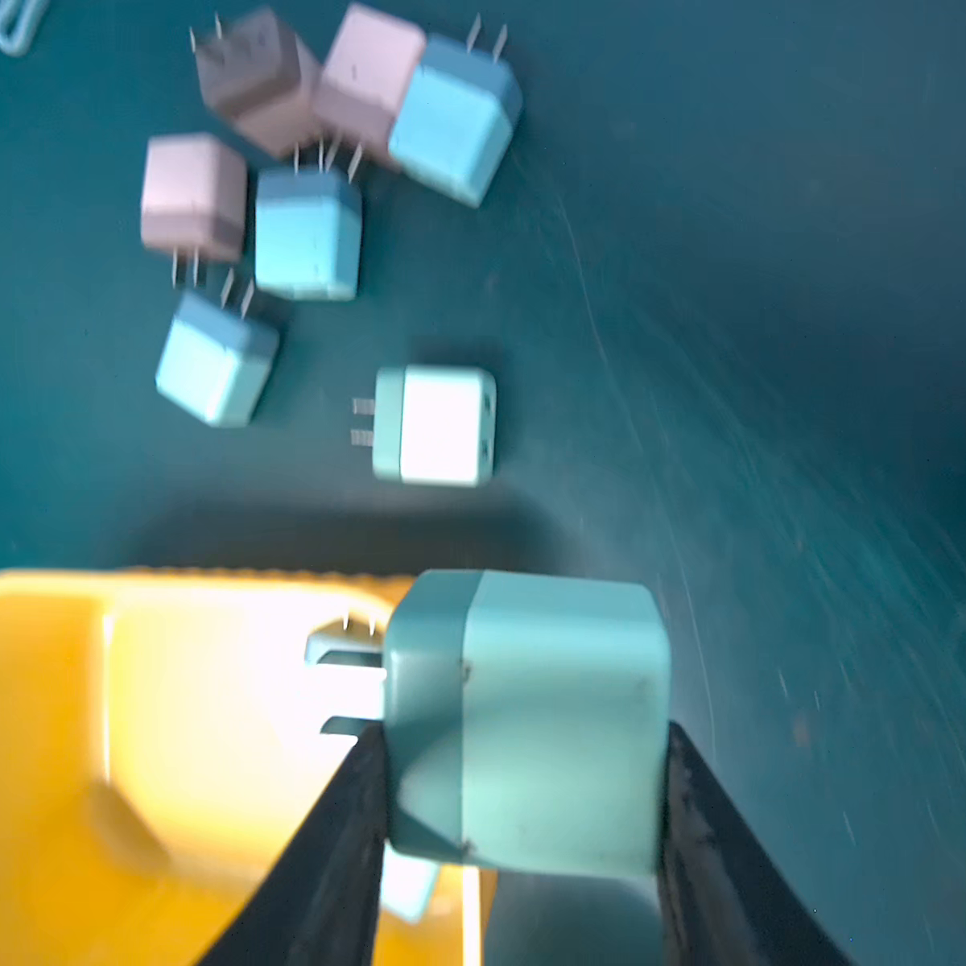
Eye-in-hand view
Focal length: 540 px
- What's the range from the camera to the blue cube seen at (x=456, y=122), in metres?
- 0.214 m.
- what is distance of the pink cube seen at (x=198, y=172) to the camera
Report lengths in metres.
- 0.246 m.
- gripper aperture needed for the blue cube seen at (x=456, y=122), in metres?
- 0.044 m.
